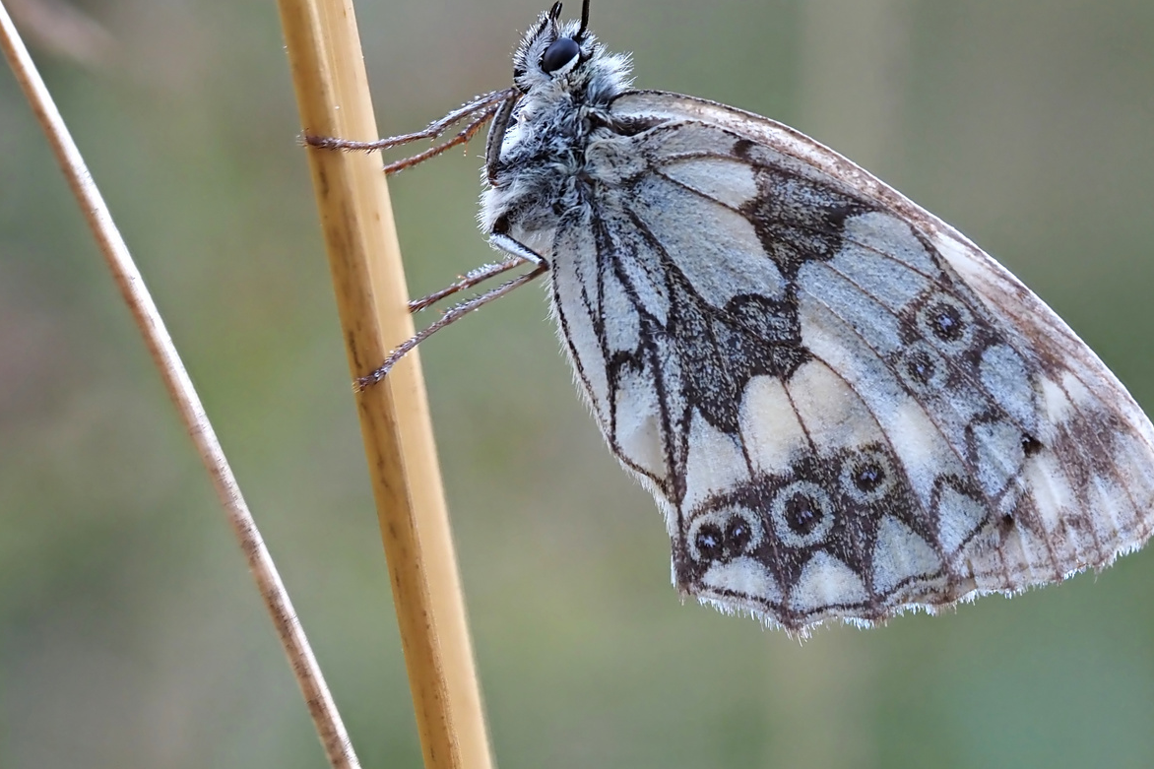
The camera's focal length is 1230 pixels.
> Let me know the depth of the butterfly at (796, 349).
Depth: 0.047 m.
